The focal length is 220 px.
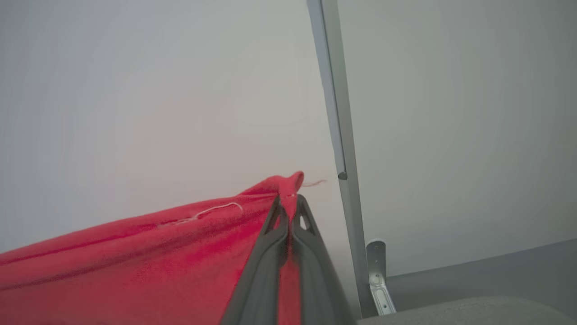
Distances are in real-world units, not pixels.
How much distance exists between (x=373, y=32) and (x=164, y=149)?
0.412 metres

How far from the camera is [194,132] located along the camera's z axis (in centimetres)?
38.9

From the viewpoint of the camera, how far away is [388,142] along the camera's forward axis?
1.441 feet

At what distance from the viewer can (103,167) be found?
15.82 inches

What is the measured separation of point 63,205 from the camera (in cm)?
41.2

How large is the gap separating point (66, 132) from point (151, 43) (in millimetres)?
234

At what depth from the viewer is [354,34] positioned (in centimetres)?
37.2

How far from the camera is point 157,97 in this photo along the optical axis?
37.7 cm

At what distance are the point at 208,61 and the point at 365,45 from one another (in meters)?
0.266

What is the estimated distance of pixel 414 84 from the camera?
1.287 feet

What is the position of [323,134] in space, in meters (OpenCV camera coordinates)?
(0.061, -0.047, 0.392)

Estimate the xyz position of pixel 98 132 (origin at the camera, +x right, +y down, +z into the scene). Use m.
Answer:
(-0.343, -0.053, 0.392)

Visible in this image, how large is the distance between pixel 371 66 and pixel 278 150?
22.0cm

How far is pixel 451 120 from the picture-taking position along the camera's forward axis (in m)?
0.421
